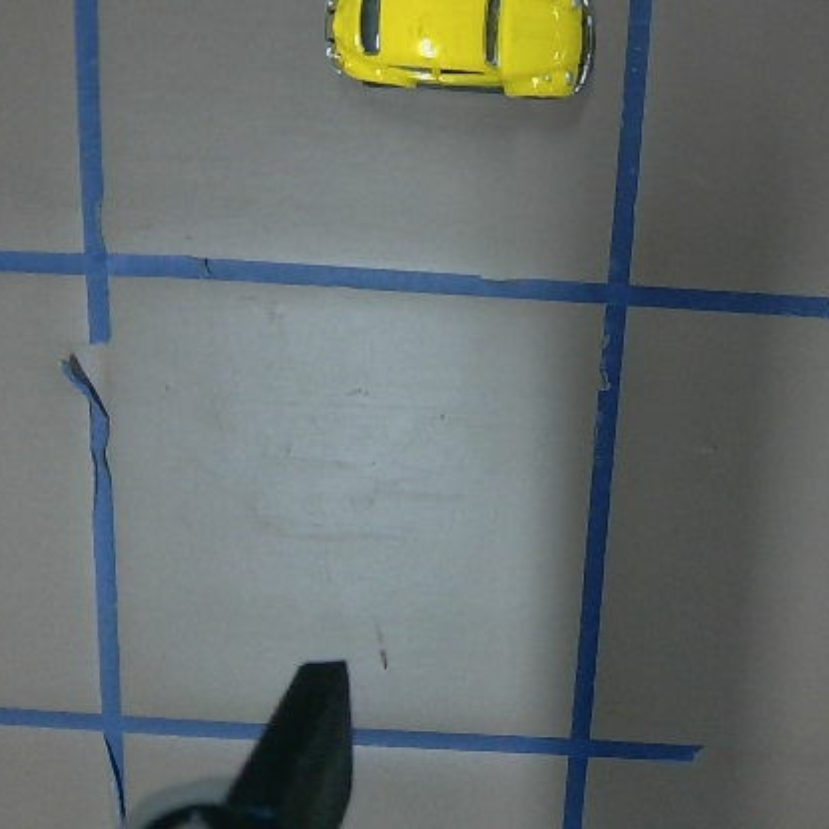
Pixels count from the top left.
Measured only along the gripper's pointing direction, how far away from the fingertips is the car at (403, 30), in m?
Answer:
0.240
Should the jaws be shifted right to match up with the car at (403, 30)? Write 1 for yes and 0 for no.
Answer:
0
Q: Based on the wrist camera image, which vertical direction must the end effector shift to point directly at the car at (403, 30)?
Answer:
up
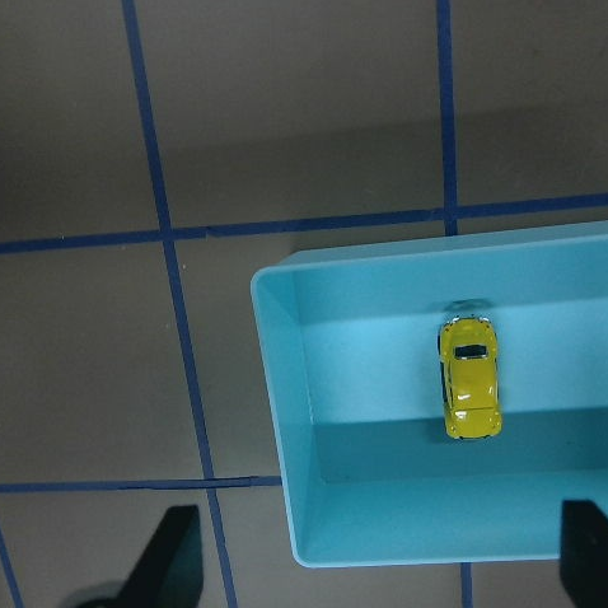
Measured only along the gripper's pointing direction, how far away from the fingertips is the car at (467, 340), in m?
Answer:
0.317
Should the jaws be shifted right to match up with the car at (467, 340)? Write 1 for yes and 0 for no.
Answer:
1
